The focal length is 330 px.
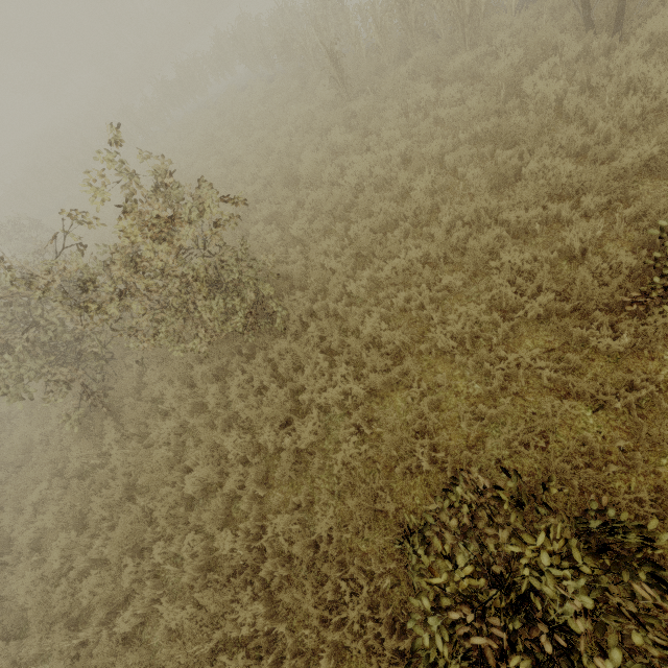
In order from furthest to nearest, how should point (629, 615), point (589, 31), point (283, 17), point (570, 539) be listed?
point (283, 17) > point (589, 31) > point (570, 539) > point (629, 615)

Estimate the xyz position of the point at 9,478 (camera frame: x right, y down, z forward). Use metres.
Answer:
(-8.69, 3.88, 8.95)

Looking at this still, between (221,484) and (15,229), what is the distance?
1875 centimetres

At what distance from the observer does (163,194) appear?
198 inches

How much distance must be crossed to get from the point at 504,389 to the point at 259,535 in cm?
459

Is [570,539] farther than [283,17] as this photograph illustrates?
No

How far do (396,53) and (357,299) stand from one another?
29.8 ft

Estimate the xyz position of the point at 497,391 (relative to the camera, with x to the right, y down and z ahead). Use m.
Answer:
(2.40, 0.85, 4.91)

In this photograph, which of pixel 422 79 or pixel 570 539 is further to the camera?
pixel 422 79

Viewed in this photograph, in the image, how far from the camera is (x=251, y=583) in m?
5.27

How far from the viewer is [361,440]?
5574 millimetres

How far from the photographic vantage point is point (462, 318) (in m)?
5.33

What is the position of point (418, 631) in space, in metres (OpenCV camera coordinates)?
(0.61, 2.16, 2.43)

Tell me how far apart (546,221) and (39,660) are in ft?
40.5

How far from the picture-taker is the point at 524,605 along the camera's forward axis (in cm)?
255

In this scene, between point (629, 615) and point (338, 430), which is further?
point (338, 430)

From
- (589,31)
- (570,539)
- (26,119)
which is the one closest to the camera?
(570,539)

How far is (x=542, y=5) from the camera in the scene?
28.8ft

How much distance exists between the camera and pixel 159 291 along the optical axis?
5.69 m

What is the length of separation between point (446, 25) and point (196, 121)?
1257cm

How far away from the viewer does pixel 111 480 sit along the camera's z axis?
7.29m

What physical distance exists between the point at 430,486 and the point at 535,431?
1.63 metres

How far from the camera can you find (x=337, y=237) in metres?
8.05
